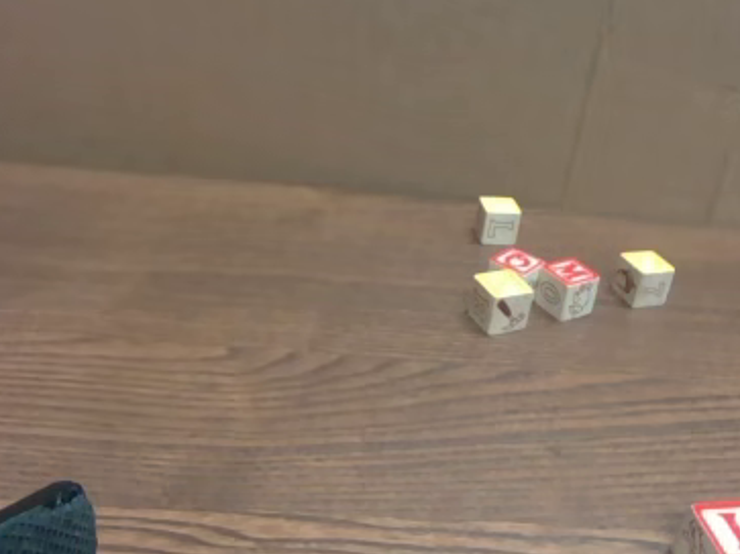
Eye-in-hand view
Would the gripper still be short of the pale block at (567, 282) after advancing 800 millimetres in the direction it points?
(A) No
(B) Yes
(A) No
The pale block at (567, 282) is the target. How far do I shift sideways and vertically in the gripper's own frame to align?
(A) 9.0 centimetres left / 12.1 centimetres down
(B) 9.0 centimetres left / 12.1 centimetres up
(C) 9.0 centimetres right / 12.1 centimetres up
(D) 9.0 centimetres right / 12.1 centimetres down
(D) 9.0 centimetres right / 12.1 centimetres down
